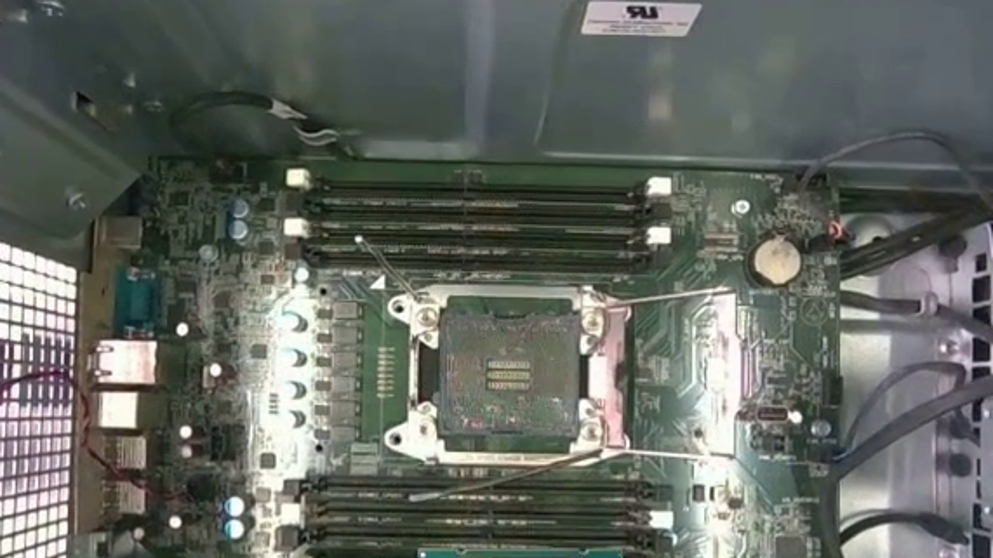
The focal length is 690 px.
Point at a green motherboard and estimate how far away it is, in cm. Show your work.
Pixel: (599, 343)
Edge pixels: (148, 439), (829, 456)
Span in the image = √((829 - 148)² + (456 - 439)²) = 681 px
True span ≈ 28.6 cm
Distance from the camera = focal length · true span / span in the image = 690 · 28.6 / 681 = 29.0 cm
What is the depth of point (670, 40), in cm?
19.9
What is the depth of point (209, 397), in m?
0.293
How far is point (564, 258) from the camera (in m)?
0.295
